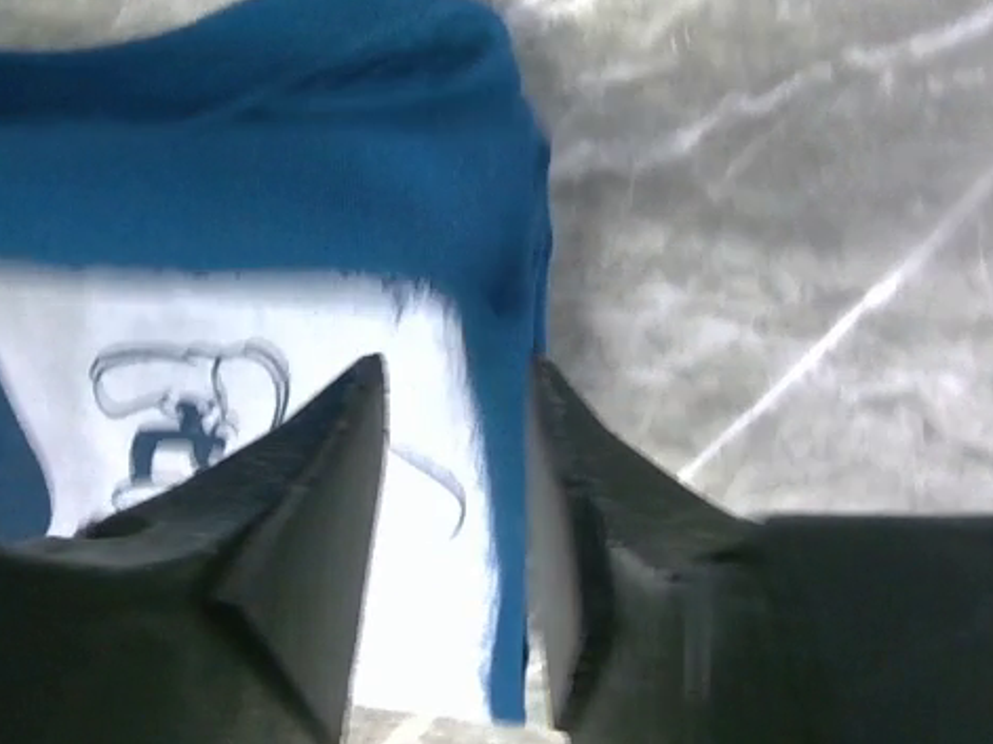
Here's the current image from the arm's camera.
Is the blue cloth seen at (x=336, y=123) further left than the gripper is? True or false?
True.
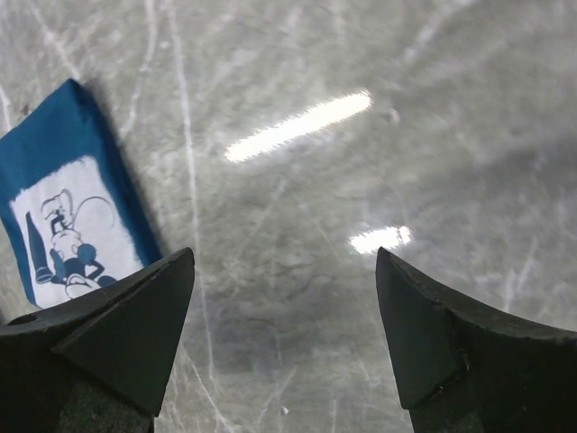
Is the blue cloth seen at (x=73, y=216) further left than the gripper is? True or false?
True.
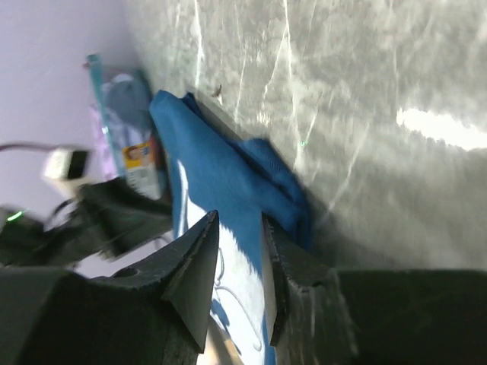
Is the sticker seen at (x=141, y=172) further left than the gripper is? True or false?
True.
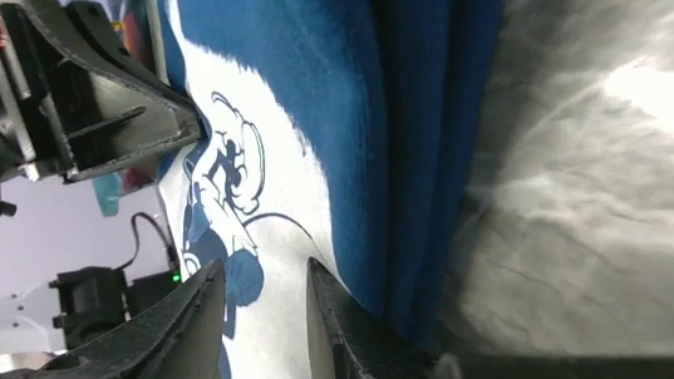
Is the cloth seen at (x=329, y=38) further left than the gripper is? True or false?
False.
